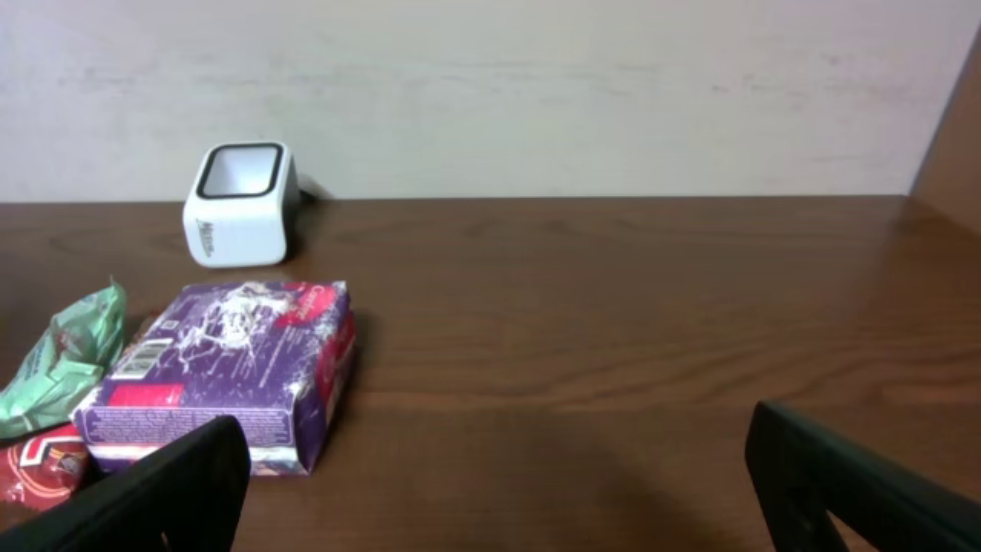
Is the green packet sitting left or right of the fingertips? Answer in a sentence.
For the green packet, it's left.

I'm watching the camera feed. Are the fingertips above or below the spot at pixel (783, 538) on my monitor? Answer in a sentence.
In the photo, the fingertips are above the spot at pixel (783, 538).

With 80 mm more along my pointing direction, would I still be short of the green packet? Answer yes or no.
yes

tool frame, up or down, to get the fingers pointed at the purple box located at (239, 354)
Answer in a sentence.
It's down.

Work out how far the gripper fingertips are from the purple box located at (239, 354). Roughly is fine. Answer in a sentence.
It's 227 mm.

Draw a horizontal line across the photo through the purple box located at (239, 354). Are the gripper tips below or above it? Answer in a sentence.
In the photo, the gripper tips are below the purple box located at (239, 354).

